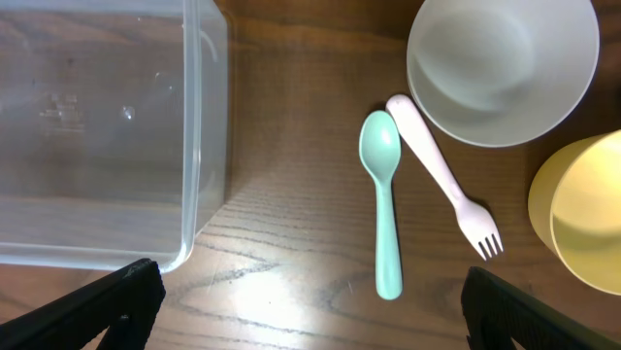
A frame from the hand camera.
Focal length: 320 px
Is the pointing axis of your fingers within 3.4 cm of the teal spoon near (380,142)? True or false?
False

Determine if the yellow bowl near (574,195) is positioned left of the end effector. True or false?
False

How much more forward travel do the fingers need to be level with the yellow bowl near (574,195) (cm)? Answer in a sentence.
To be level with the yellow bowl near (574,195), the gripper must still advance 15 cm.

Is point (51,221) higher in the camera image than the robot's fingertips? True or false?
True.

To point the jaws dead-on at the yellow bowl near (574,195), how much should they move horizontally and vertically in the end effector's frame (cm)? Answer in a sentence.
In the gripper's frame, pointing the fingers straight at the yellow bowl near (574,195) calls for a shift of 22 cm to the right and 5 cm down.

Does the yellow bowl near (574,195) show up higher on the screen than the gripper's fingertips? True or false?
True.

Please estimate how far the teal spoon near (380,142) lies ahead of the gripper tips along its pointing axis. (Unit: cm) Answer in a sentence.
For the fingertips to be even with the teal spoon near (380,142), the arm must advance 17 cm.

